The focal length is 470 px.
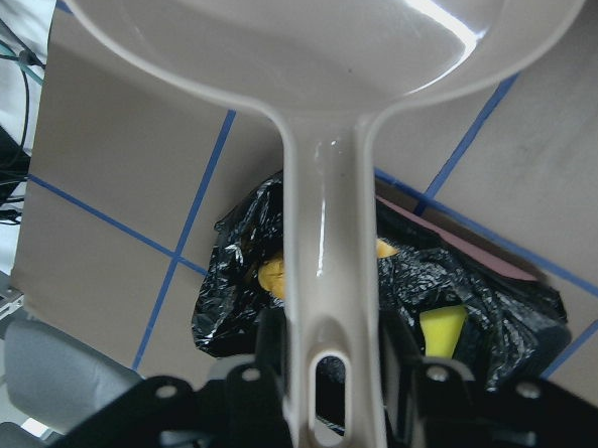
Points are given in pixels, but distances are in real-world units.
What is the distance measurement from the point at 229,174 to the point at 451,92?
1.319ft

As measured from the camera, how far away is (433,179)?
1.606 feet

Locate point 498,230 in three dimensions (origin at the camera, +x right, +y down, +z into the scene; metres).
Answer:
(0.210, 0.006, 0.492)

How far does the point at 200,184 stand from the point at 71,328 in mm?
333

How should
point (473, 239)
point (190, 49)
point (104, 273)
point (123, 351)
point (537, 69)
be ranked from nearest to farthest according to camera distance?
point (190, 49) → point (537, 69) → point (473, 239) → point (104, 273) → point (123, 351)

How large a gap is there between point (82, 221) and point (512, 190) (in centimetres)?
52.9

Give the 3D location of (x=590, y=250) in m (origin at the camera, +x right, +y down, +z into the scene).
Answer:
(0.297, 0.027, 0.478)

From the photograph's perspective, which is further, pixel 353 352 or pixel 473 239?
pixel 473 239

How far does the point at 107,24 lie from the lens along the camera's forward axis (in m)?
0.176

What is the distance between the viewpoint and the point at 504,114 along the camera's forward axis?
1.488 ft

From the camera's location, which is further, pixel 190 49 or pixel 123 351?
pixel 123 351

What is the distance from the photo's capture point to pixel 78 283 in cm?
66.2

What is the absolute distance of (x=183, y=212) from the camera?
578 millimetres

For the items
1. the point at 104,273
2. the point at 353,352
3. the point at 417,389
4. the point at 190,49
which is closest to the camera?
the point at 417,389

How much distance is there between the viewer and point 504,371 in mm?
451

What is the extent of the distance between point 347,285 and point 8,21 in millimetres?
712

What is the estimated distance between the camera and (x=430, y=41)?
0.677 feet

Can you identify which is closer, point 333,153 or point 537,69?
point 333,153

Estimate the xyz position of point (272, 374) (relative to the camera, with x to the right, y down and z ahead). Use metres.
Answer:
(-0.006, 0.033, 0.104)

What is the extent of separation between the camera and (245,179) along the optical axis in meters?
0.542

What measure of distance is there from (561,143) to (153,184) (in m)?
0.450

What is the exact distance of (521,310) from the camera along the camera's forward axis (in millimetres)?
439

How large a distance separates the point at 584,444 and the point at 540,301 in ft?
1.309
